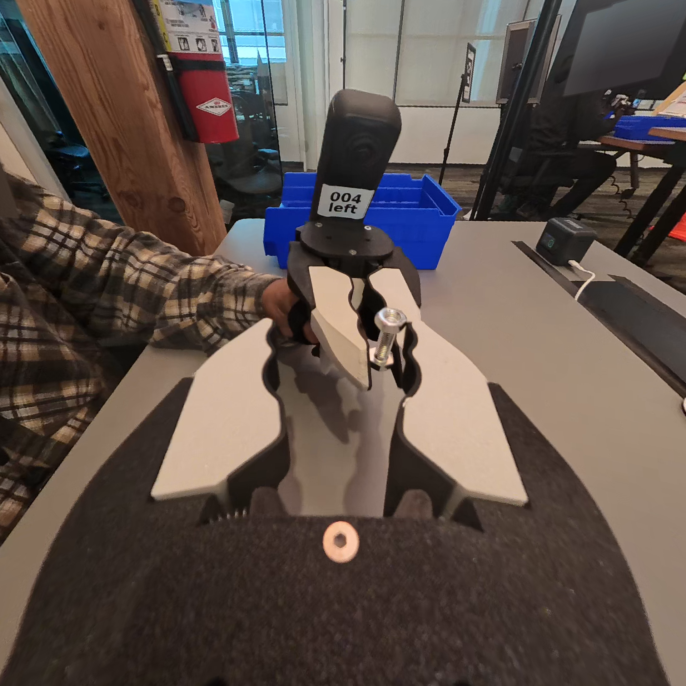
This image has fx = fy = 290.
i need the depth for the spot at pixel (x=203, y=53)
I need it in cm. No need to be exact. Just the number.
52
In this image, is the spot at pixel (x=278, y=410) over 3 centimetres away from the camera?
yep
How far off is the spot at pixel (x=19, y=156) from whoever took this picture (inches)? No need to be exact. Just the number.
61
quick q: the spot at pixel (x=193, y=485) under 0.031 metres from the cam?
nope
